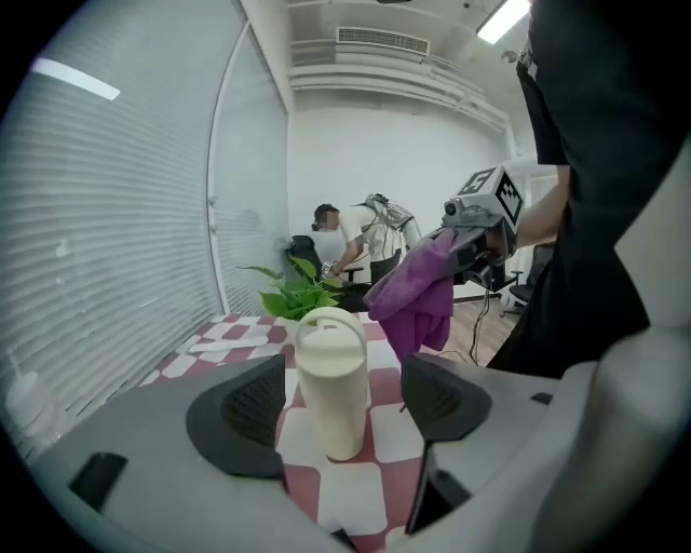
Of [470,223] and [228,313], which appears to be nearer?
[470,223]

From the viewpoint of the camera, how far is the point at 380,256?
1292 mm

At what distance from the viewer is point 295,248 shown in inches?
58.26

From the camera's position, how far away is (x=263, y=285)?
0.996 m

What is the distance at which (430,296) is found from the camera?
0.545 ft

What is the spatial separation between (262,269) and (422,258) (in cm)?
29.4

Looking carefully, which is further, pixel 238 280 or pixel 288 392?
pixel 238 280

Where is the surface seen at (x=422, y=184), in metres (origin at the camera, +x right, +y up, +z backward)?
(0.852, 1.024, -1.593)

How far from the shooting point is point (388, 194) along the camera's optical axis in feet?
5.300

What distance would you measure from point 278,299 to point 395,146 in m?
1.978

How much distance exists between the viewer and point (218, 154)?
48.7 centimetres

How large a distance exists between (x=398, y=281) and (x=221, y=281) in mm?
691

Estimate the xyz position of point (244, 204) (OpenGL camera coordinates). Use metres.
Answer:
(-0.550, 0.382, -0.757)

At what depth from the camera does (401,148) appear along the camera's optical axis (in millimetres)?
1481

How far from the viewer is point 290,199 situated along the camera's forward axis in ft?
5.017

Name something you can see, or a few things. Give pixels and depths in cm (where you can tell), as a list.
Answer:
- cloth [416, 297]: 15.3 cm
- cream drink container [328, 382]
- red-and-white checked table [324, 497]
- person [369, 229]

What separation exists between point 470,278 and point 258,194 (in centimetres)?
115.1

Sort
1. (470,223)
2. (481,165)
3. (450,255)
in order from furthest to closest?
(481,165), (470,223), (450,255)
